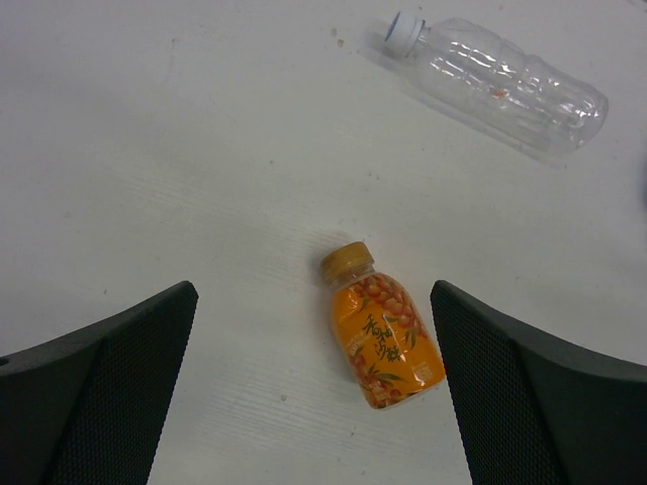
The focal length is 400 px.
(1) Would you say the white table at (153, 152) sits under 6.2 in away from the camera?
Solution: nope
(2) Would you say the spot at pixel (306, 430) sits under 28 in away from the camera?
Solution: yep
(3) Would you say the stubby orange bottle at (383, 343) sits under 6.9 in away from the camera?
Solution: nope
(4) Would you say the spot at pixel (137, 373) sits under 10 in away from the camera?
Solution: yep
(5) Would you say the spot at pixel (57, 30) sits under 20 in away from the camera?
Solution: yep
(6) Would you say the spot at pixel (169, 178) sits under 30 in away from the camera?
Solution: yep
